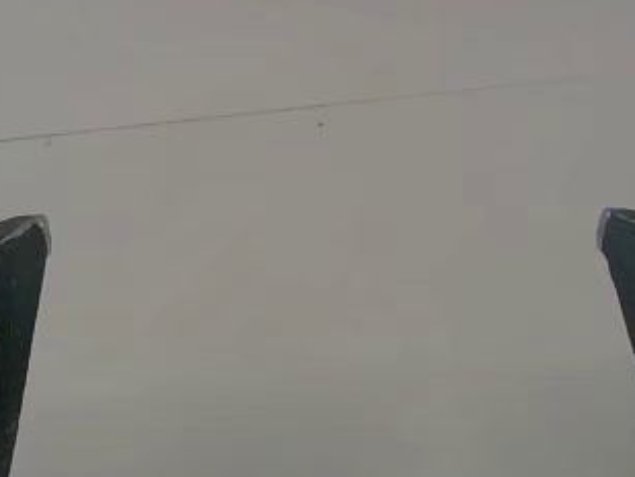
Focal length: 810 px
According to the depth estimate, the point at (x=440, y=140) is 22.7 centimetres from the camera.
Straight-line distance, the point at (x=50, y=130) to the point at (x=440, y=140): 12.8 centimetres.
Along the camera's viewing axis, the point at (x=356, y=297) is 17.5 centimetres out.
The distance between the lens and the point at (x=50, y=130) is 26.0 centimetres.
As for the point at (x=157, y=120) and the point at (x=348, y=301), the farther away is the point at (x=157, y=120).
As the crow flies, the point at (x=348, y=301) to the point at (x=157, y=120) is 11.3 centimetres.
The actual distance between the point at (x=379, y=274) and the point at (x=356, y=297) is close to 1.1 centimetres.
